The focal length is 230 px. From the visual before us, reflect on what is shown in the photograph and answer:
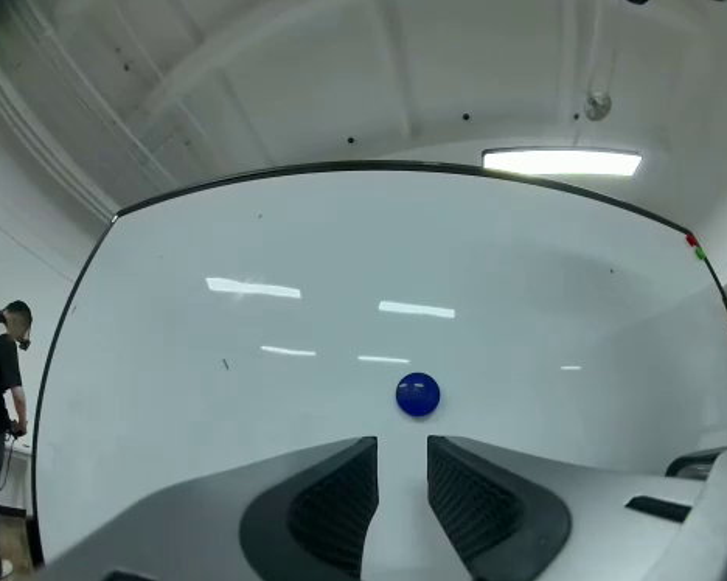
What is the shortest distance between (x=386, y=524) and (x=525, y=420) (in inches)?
4.66

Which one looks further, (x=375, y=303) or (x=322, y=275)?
(x=322, y=275)

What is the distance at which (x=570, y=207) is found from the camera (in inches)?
8.82

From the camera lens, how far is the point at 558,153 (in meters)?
1.074

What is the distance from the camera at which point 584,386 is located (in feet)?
0.401

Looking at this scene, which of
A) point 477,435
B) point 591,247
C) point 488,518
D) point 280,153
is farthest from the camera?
point 280,153

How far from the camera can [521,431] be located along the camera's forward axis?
0.119 metres

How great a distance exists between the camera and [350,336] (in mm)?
173

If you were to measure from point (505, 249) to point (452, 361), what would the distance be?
0.125 m

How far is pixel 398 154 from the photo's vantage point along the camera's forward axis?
2.096 m

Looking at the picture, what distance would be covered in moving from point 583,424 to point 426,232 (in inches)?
8.46

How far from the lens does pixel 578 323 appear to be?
14.9 cm

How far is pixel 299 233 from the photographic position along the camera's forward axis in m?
0.236

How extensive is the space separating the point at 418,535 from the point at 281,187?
1.182 feet

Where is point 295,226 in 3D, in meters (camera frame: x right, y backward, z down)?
(-0.070, -0.243, -0.066)

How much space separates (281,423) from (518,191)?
0.339m

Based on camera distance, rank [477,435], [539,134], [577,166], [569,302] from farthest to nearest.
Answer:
[539,134] → [577,166] → [569,302] → [477,435]

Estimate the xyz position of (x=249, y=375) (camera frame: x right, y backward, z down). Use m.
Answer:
(-0.089, -0.169, 0.062)

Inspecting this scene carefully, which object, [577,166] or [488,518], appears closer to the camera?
[488,518]

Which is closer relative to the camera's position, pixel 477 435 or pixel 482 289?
pixel 477 435

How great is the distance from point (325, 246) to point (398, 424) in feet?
0.541

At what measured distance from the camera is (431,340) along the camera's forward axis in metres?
0.163

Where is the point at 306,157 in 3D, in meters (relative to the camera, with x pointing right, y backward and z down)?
(-0.619, -2.353, -1.378)
